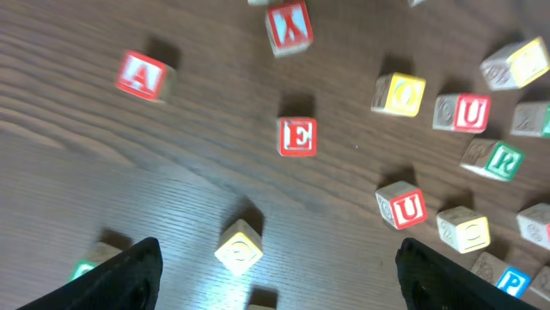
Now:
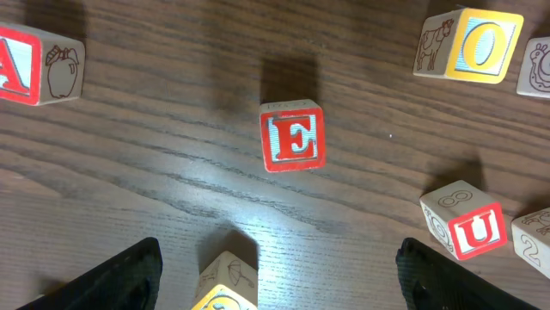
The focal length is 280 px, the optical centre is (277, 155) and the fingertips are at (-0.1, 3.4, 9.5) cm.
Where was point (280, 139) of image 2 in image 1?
[290, 135]
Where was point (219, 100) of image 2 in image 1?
[252, 113]
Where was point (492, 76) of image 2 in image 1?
[411, 111]
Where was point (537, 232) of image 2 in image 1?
[450, 219]
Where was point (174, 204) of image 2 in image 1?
[210, 180]
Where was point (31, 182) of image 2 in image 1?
[117, 154]
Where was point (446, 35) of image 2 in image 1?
[386, 87]
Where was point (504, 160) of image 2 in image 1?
[428, 170]
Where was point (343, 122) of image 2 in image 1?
[327, 135]
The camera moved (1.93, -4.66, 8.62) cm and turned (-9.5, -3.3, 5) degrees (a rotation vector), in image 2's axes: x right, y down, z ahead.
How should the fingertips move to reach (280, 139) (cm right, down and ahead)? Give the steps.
Same point in image 1: (290, 135)
Lens distortion: small
Corrected for the turn = (290, 135) rotated by (9.5, 3.3, -5) degrees = (303, 85)
Disparity in y = 85 − 139 = -54 px
Pixels from centre = 85 − 155 = -70 px
Depth = (focal length × move down − pixels from centre × move ahead) ÷ disparity = (280 × (-4.66) − (-70) × 8.62) ÷ (-54) = (-1304.8 − (-603.4)) ÷ (-54) = -701.4 ÷ (-54) = 13.0 cm
Right of the camera = (x − centre x) × depth ÷ focal length = (280 − 277) × 13.0 ÷ 280 = 0.1 cm
Down from the camera = (y − centre y) × depth ÷ focal length = (139 − 155) × 13.0 ÷ 280 = -0.7 cm
From the fingertips = (right, down, depth) − fingertips = (0.1, -0.7, 13.0) − (-0.1, 3.4, 9.5) = (0.2, -4.1, 3.5) cm
Is that point where the fingertips would close? no
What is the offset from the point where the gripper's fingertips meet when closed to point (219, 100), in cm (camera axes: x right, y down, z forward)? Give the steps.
Same point in image 1: (252, 113)
Lens distortion: small
Corrected for the turn = (252, 113) rotated by (9.5, 3.3, -5) degrees = (262, 66)
Disparity in x = 262 − 219 = 43 px
Pixels from centre = 262 − 277 = -15 px
Depth = (focal length × move right − pixels from centre × move ahead) ÷ disparity = (280 × 1.93 − (-15) × 8.62) ÷ 43 = (540.4 − (-129.3)) ÷ 43 = 669.7 ÷ 43 = 15.6 cm
Right of the camera = (x − centre x) × depth ÷ focal length = (219 − 277) × 15.6 ÷ 280 = -3.2 cm
Down from the camera = (y − centre y) × depth ÷ focal length = (100 − 155) × 15.6 ÷ 280 = -3.1 cm
From the fingertips = (right, down, depth) − fingertips = (-3.2, -3.1, 15.6) − (-0.1, 3.4, 9.5) = (-3.1, -6.5, 6.1) cm
Is that point where the fingertips would close? no
